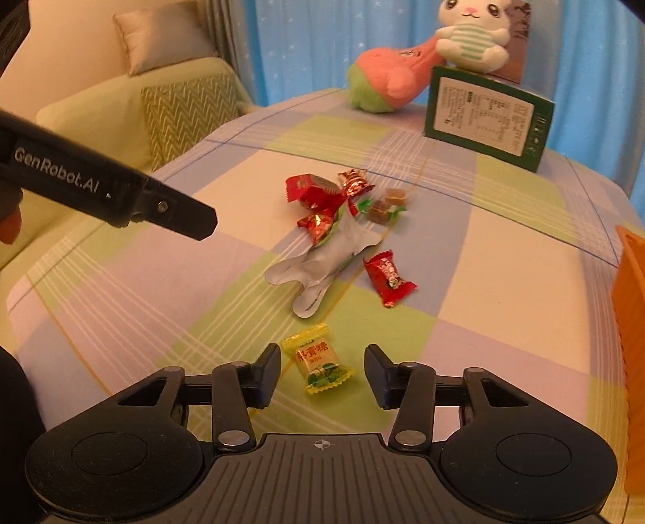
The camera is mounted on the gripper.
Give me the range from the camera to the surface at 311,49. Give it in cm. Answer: ~92 cm
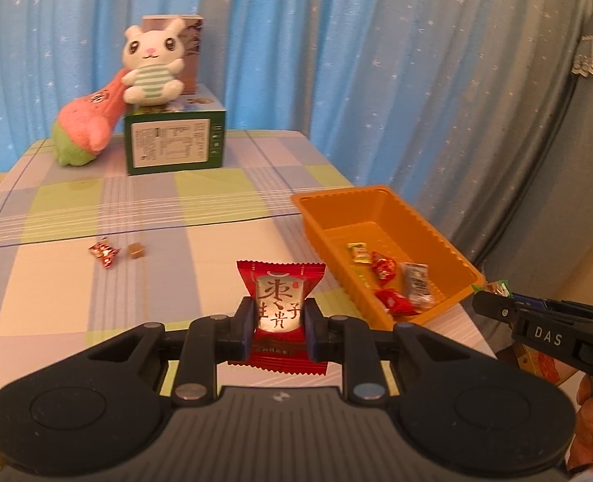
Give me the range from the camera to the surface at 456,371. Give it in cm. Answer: ~6 cm
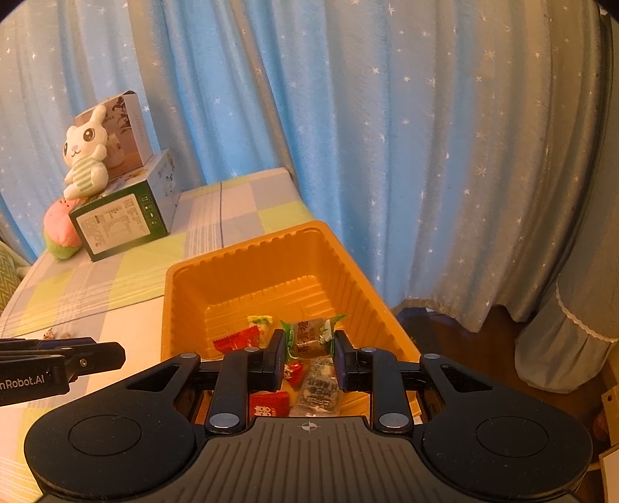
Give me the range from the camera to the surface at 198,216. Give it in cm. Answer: ~59 cm
